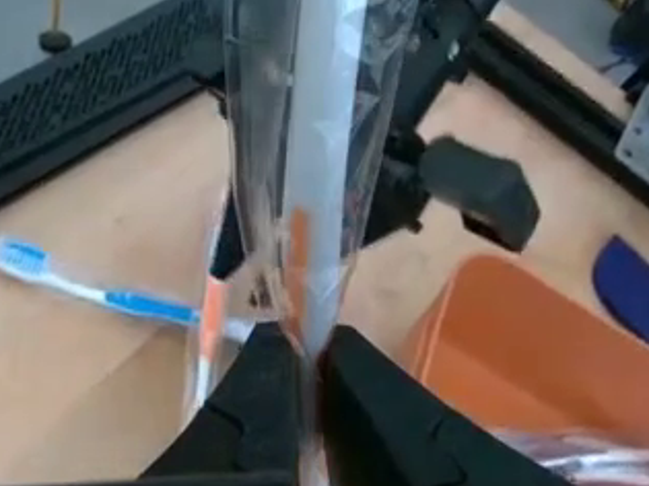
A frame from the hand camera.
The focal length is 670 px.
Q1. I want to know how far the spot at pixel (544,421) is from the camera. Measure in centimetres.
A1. 43.8cm

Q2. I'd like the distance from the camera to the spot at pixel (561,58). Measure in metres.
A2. 0.767m

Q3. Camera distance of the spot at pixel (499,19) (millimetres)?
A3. 759mm

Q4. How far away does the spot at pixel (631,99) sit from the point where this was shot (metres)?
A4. 0.775m

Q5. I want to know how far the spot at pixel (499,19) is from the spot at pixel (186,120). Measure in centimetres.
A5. 44.5cm

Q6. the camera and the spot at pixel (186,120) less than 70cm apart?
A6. yes

